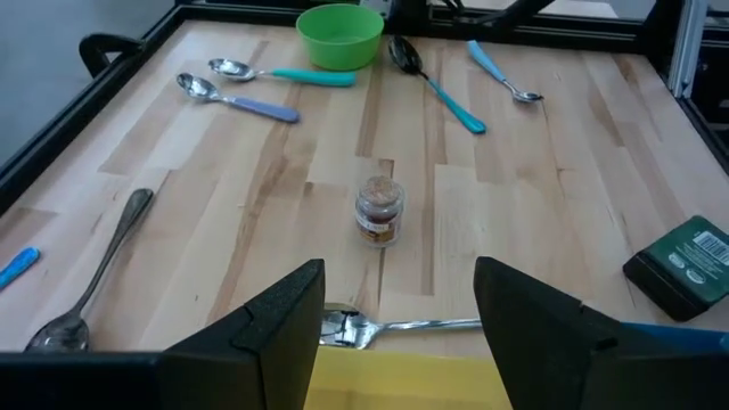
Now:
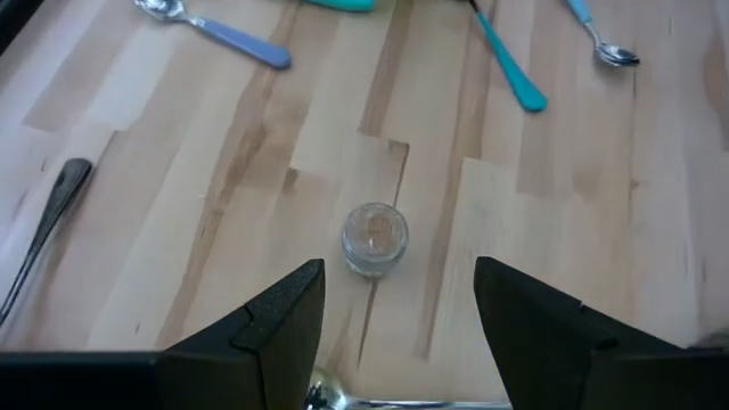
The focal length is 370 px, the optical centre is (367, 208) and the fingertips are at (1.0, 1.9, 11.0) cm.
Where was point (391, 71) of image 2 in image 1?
[373, 118]
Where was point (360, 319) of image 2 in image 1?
[375, 273]
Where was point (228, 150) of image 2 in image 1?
[258, 175]
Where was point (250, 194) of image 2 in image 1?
[278, 201]
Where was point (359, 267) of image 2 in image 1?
[369, 240]
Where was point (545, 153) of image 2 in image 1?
[492, 157]
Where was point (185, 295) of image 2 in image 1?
[233, 272]
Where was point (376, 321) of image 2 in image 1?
[388, 273]
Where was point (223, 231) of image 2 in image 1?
[260, 227]
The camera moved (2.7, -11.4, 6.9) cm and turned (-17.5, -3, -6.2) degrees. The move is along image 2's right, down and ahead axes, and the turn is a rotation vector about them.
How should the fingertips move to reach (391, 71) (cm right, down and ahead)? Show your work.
Match in image 1: (373, 118)
Lens distortion: small
Corrected for the turn = (373, 118) rotated by (17.5, 3, 6.2) degrees = (412, -14)
Disparity in y = -14 - 71 = -85 px
Pixels from centre = -14 - 208 = -222 px
Depth = (focal length * move down - pixels from centre * move ahead) / disparity = (370 * (-11.4) - (-222) * 6.9) / (-85) = (-4218 - (-1531.8)) / (-85) = -2686.2 / (-85) = 31.6 cm
Right of the camera = (x - centre x) * depth / focal length = (391 - 367) * 31.6 / 370 = 2.0 cm
Down from the camera = (y - centre y) * depth / focal length = (71 - 208) * 31.6 / 370 = -11.7 cm
From the fingertips = (right, down, depth) - fingertips = (2.0, -11.7, 31.6) - (1.0, 1.9, 11.0) = (1.0, -13.6, 20.6) cm
Between the fingers? no
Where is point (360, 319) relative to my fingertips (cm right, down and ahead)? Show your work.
Match in image 1: (375, 273)
Lens distortion: small
Corrected for the turn = (375, 273) rotated by (17.5, 3, 6.2) degrees = (394, 161)
Disparity in y = 161 - 319 = -158 px
Pixels from centre = 161 - 208 = -47 px
Depth = (focal length * move down - pixels from centre * move ahead) / disparity = (370 * (-11.4) - (-47) * 6.9) / (-158) = (-4218 - (-324.3)) / (-158) = -3893.7 / (-158) = 24.6 cm
Right of the camera = (x - centre x) * depth / focal length = (360 - 367) * 24.6 / 370 = -0.5 cm
Down from the camera = (y - centre y) * depth / focal length = (319 - 208) * 24.6 / 370 = 7.4 cm
From the fingertips = (right, down, depth) - fingertips = (-0.5, 7.4, 24.6) - (1.0, 1.9, 11.0) = (-1.5, 5.5, 13.6) cm
Between the fingers? no
